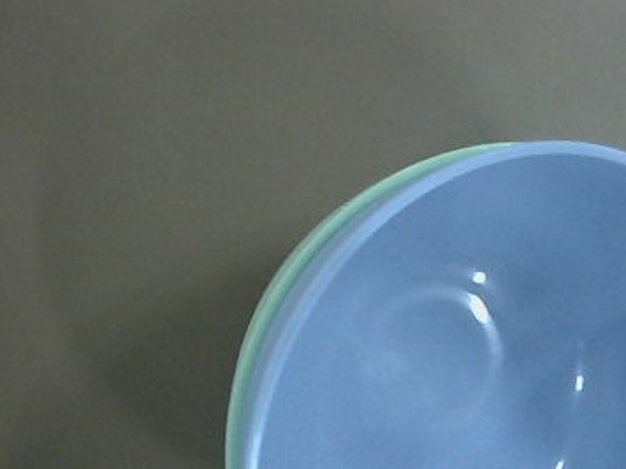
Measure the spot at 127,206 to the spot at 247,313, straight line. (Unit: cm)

roughly 5.2 centimetres

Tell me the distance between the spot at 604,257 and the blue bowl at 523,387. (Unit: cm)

roughly 5.1 centimetres

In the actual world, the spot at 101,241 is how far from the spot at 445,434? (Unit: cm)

roughly 12.5 centimetres

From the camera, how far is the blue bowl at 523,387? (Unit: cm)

roughly 26.8 centimetres

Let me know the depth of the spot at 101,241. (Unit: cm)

roughly 25.5 centimetres

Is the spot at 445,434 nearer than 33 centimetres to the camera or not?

yes

